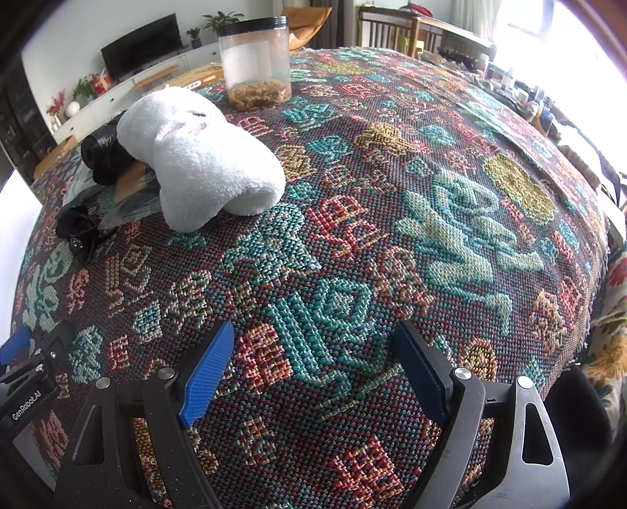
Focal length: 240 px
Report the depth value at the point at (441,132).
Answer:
21.7 cm
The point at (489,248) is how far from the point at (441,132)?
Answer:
15.8 cm
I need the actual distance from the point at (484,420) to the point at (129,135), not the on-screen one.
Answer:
29.7 cm
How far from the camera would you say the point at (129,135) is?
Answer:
12.4 cm
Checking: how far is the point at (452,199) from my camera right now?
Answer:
16.2 cm
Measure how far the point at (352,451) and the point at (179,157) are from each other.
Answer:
16.7 cm
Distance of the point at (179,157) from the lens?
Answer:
10.4 cm
